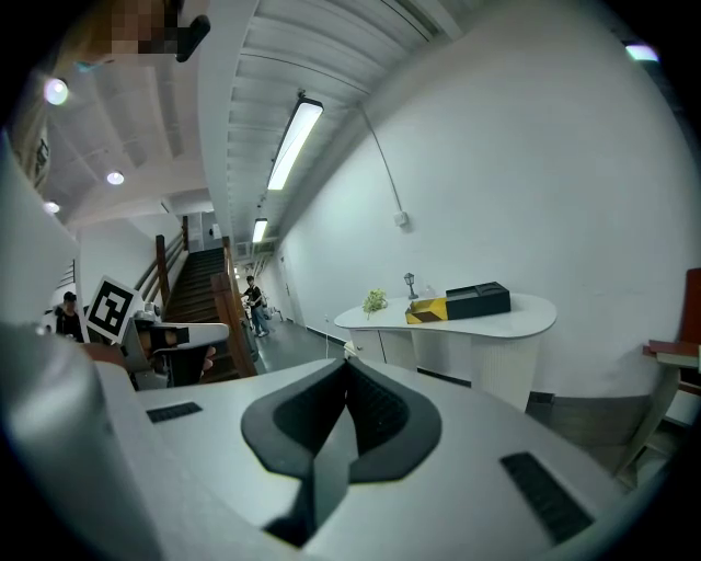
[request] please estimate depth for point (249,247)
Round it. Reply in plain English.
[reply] The camera is 12 ft from point (249,247).
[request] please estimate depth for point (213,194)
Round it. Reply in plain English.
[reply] The camera is 5 ft from point (213,194).
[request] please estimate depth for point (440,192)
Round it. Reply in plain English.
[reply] The camera is 3 ft from point (440,192).
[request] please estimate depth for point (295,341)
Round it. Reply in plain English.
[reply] The camera is 9 ft from point (295,341).
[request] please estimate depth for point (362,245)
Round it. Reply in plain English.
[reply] The camera is 5 ft from point (362,245).
